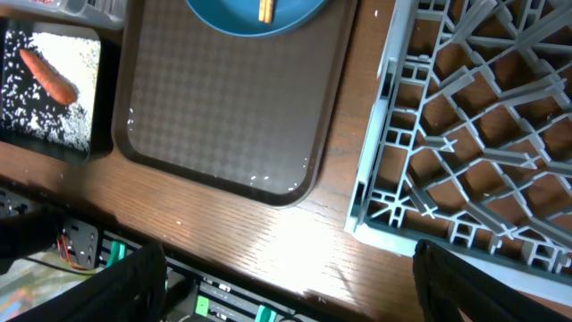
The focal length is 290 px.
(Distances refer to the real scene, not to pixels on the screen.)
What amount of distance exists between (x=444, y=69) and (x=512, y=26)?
0.201 feet

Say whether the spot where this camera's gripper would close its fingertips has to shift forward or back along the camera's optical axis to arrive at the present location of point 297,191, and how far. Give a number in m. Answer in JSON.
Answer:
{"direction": "forward", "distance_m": 0.248}

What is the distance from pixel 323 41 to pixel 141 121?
27.1 centimetres

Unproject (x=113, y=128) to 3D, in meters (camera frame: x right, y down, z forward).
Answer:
(-0.241, -0.044, 0.409)

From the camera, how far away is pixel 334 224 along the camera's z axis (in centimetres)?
34.0

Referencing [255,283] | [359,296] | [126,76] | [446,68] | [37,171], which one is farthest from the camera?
[37,171]

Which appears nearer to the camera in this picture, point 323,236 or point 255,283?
point 323,236

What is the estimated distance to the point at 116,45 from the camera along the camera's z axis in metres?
0.409

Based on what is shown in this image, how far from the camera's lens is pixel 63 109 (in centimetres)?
45.3

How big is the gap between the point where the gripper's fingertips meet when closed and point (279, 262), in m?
0.285

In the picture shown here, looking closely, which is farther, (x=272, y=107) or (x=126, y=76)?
(x=126, y=76)

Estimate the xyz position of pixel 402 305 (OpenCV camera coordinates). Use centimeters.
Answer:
(13.3, 16.3, 32.2)

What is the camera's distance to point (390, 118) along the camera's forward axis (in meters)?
0.297

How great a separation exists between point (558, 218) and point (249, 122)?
32.7 centimetres

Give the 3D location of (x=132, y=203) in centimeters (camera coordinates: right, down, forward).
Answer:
(-22.4, 6.5, 42.9)

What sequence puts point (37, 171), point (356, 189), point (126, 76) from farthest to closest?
point (37, 171), point (126, 76), point (356, 189)

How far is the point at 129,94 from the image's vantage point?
1.346 ft

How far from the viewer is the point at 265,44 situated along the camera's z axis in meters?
0.347

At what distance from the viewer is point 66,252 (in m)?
0.434

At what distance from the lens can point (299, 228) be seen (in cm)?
35.3

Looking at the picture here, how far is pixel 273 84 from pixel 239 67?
5.1cm

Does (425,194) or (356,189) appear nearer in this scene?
(356,189)

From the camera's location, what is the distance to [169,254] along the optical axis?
0.405 metres

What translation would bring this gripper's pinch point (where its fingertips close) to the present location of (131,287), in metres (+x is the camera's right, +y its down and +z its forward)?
(-0.039, -0.002, -0.021)

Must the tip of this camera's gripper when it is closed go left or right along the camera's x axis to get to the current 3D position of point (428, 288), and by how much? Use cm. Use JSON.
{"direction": "right", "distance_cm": 3.8}

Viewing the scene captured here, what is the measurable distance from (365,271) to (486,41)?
26.4 centimetres

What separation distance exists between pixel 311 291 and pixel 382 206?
13.9 cm
